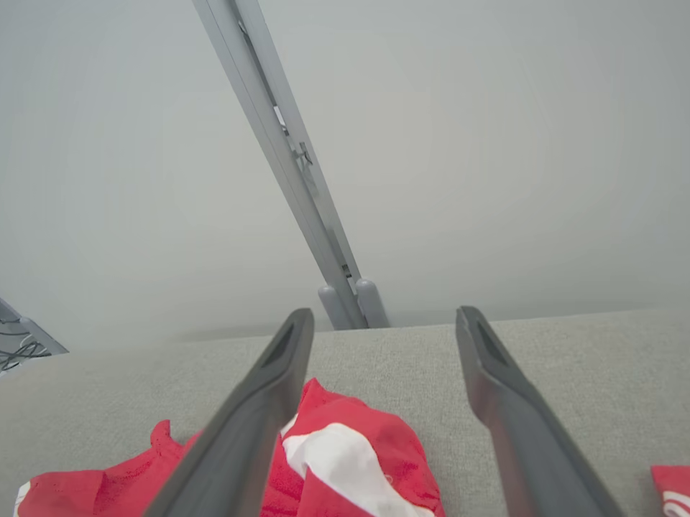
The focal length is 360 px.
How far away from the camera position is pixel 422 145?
1.576 feet

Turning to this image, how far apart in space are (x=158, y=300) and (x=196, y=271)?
0.164m

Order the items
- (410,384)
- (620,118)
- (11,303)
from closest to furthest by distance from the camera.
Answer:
(410,384)
(620,118)
(11,303)

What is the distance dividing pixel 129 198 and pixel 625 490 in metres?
0.769

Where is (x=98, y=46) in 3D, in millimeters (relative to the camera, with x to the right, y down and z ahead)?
(-344, -298, 512)

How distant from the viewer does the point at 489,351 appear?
85 mm

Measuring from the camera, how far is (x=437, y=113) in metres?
0.450

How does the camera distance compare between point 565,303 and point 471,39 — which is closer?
point 471,39

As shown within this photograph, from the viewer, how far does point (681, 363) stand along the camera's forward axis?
0.871 ft

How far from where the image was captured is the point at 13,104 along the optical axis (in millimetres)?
604

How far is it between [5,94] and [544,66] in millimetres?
808

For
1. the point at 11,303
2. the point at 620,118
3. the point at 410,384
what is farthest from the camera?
the point at 11,303

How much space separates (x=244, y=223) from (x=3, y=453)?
41.0cm

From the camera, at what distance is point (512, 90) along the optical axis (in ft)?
1.337

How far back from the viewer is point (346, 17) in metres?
0.420

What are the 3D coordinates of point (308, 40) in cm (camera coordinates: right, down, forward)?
(-4.6, -27.5, 44.8)

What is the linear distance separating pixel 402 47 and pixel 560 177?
0.865 ft

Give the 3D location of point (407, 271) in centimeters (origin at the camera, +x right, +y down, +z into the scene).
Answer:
(10.9, 2.4, 61.5)

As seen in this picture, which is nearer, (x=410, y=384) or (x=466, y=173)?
(x=410, y=384)

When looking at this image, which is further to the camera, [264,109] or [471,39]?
[264,109]

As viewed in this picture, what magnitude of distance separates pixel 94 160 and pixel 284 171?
1.114ft

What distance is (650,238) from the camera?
45.5cm

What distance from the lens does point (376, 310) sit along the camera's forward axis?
0.689 m
